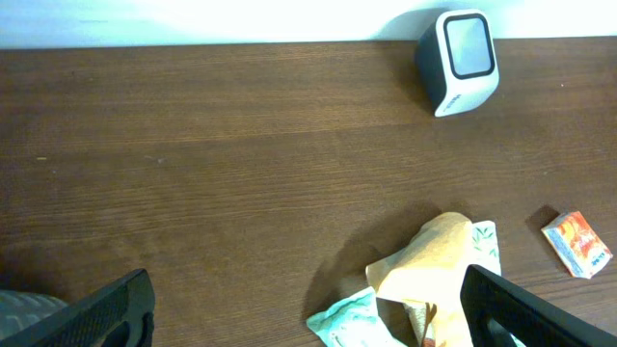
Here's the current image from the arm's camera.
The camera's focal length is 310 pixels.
Operator: Sideways move to line up with the teal packet, please.
Robot: Right 1.6 inches.
Operator: in my own camera frame should I move up or down so I'm pointing straight at the teal packet
Robot: Down.
Operator: 2.9 inches forward along the gripper axis — would that still leave it short of the teal packet? Write 1 for yes and 0 for no.
Robot: 1
